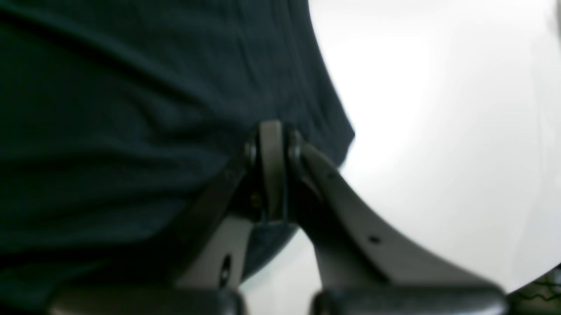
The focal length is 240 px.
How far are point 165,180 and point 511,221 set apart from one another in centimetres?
26.9

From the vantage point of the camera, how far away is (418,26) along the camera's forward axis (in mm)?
208

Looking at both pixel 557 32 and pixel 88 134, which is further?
pixel 557 32

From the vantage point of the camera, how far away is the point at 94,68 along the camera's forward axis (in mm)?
158

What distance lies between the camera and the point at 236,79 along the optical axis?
0.172 m

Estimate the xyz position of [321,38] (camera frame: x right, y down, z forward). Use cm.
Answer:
(3.3, -9.8, 19.6)

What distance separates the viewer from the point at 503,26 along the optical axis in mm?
214

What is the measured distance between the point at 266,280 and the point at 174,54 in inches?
6.55

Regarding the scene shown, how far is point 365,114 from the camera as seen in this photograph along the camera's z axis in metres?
0.193

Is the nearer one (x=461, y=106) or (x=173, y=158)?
(x=173, y=158)

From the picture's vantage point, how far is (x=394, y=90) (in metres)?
0.200

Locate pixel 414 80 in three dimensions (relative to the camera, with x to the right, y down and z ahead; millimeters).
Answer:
(114, -66, 204)

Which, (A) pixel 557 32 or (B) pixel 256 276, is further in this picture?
(A) pixel 557 32

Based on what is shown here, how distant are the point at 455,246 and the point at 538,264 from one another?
0.078 metres

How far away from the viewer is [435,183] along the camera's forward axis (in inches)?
7.51

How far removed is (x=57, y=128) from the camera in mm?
151

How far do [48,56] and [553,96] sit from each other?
16.29 inches

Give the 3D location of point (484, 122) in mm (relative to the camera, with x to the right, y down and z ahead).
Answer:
(177, -31, 207)

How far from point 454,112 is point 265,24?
173 mm

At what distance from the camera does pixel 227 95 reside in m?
0.168

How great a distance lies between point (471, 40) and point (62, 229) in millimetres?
340
